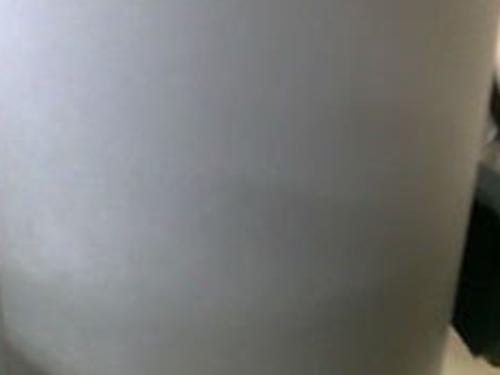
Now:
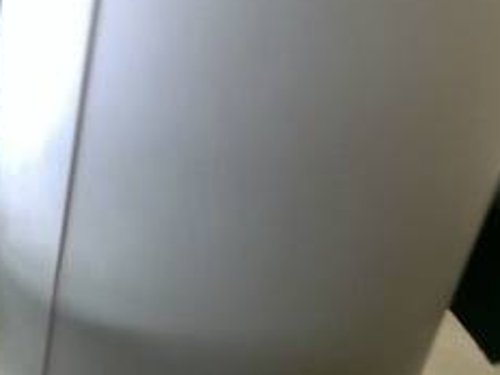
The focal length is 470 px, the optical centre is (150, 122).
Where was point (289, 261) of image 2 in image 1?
out of view
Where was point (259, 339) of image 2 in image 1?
out of view
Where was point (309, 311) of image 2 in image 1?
out of view
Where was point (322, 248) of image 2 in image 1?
out of view
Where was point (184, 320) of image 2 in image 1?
out of view
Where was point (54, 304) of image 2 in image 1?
out of view
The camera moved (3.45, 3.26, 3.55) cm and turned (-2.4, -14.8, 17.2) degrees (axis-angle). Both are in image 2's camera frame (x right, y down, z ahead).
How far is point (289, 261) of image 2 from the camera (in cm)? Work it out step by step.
Match in image 1: out of view, so can't triangulate
Depth ≈ 5.3 cm
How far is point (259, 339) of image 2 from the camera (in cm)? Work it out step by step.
Match in image 1: out of view, so can't triangulate
Depth ≈ 5.6 cm
